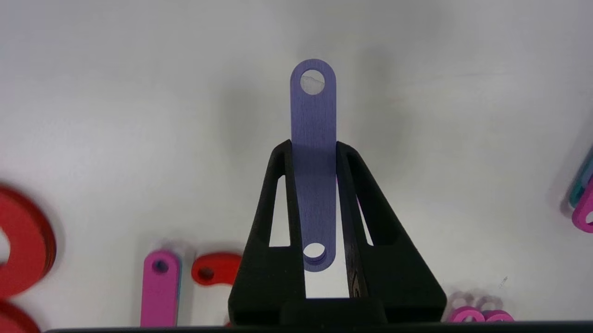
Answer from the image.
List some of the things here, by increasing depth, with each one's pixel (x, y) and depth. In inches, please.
red ring: [30, 237]; 6.7 in
teal flat link: [583, 180]; 6.9 in

